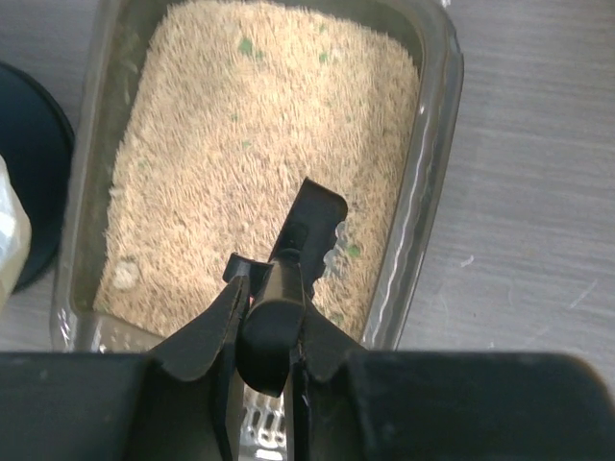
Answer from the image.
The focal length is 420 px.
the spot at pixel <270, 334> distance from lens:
9.7 cm
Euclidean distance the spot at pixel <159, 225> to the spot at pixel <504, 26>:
31.9 cm
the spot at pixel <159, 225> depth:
34.6 cm
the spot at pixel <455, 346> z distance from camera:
35.6 cm
